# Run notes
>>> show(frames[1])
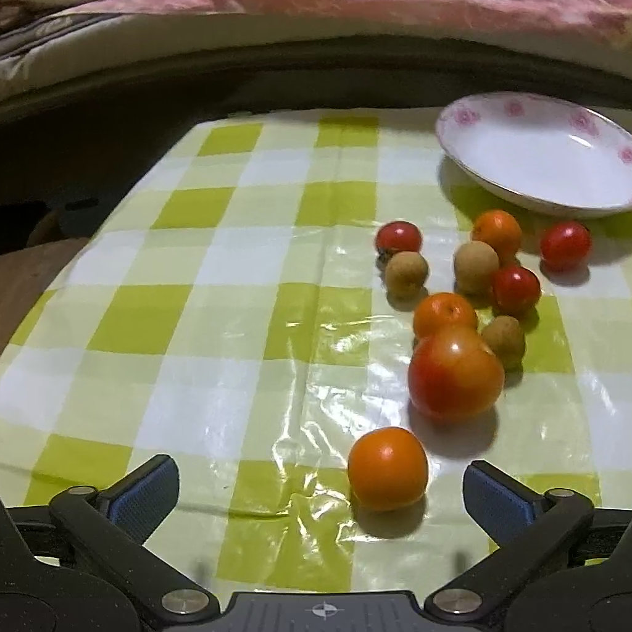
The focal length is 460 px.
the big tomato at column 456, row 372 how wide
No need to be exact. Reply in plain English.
It's about 4 cm across.
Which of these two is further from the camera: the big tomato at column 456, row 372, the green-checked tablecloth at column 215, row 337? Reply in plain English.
I'd go with the green-checked tablecloth.
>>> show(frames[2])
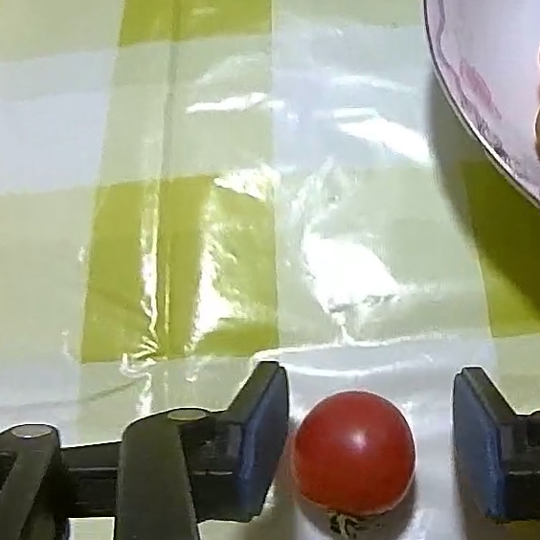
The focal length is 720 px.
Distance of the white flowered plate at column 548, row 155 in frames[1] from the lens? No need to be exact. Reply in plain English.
I'd estimate 34 cm.
